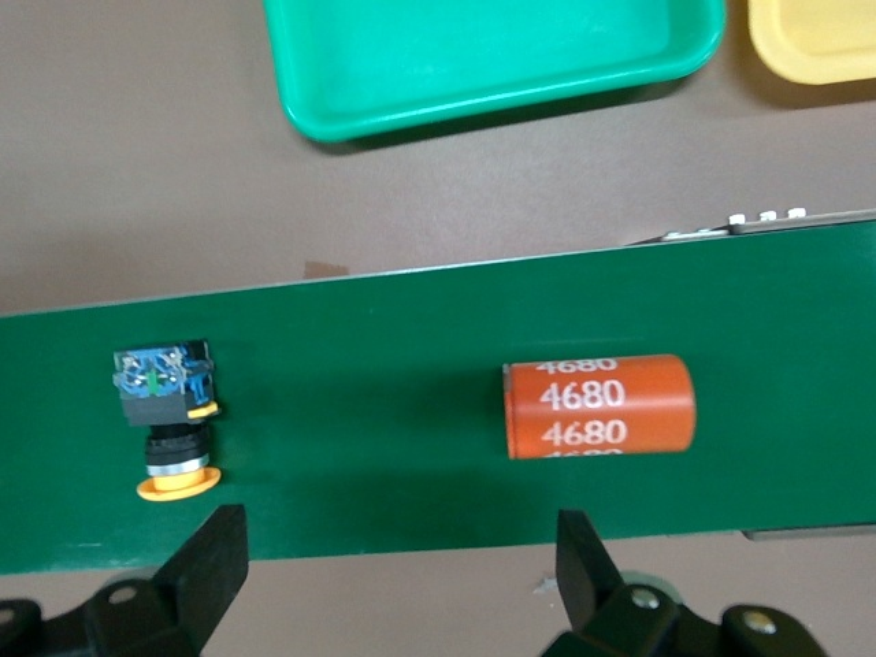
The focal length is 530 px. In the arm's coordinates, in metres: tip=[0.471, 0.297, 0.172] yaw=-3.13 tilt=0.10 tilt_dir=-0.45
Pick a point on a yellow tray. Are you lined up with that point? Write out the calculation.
Yellow tray: at (813, 41)
Going straight down, the gripper lands at: (438, 431)
Offset right in the image ≈ 0.212 m
Offset up in the image ≈ 0.213 m
Image right, in the arm's axes = (cos(yaw), sin(yaw)) = (cos(-3.13), sin(-3.13)) = (-1.000, -0.012)
Image up, in the arm's axes = (-sin(yaw), cos(yaw)) = (0.012, -1.000)
Move = offset right · image right + offset up · image up = 0.212 · (-1.000, -0.012) + 0.213 · (0.012, -1.000) = (-0.209, -0.216) m
Goal = tip + move = (0.471, 0.297) + (-0.209, -0.216) = (0.262, 0.081) m
Distance to move = √((-0.209)² + (-0.216)²) = 0.301 m
Lined up (within 0.02 m)? 0.301 ≥ 0.02, so no
